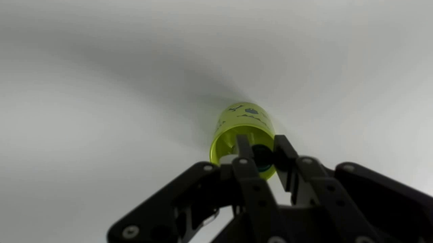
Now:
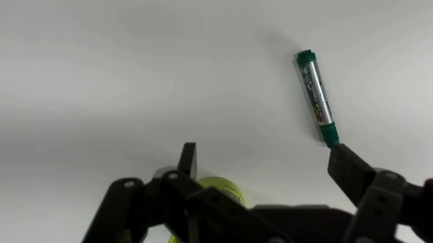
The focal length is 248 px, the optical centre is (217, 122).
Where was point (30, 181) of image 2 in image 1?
[90, 67]
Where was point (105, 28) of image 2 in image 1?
out of view
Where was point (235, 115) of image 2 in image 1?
[288, 53]
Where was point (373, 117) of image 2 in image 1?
[403, 86]
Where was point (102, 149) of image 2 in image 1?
[163, 54]
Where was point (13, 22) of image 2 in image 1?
out of view
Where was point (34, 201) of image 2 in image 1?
[89, 86]
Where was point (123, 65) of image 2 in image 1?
out of view
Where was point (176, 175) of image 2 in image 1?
on the gripper
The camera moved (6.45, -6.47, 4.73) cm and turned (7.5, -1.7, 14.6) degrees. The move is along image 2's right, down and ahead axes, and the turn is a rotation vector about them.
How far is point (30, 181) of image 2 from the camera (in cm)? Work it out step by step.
Match in image 1: (90, 67)
Lens distortion: small
With the camera's turn undone = (90, 67) rotated by (-7.5, 1.7, -14.6) degrees = (95, 132)
Shift in x = 95 − 30 = 65 px
Pixels from centre = 95 − 217 = -122 px
Depth = (focal length × move right − pixels from centre × move ahead) / shift = (248 × 6.45 − (-122) × 4.73) / 65 = (1599.6 − (-577.06)) / 65 = 2176.66 / 65 = 33.5 cm
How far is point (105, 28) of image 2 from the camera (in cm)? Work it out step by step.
Match in image 1: out of view, so can't triangulate
Estimated depth ≈ 28.2 cm
